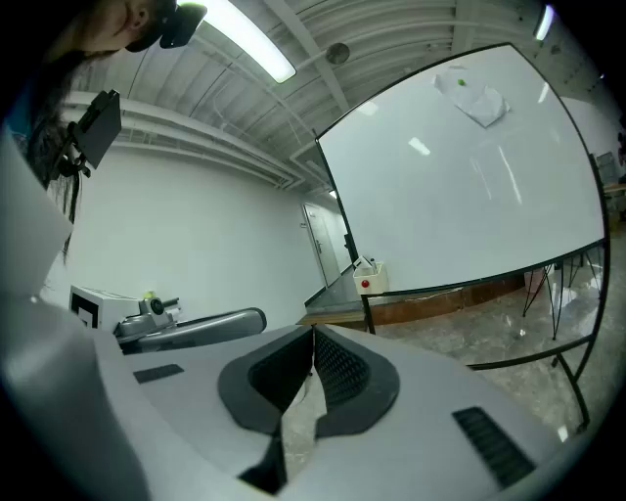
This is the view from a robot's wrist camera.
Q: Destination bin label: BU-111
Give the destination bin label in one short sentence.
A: The destination bin label is BU-111.
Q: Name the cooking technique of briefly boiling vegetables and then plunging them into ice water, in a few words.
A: Blanching and shocking
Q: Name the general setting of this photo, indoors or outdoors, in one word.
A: Indoors
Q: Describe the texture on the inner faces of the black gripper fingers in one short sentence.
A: The inner faces have a fine, grid-like texture.
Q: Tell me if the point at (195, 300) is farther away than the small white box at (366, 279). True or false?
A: true
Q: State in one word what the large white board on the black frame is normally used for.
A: Writing
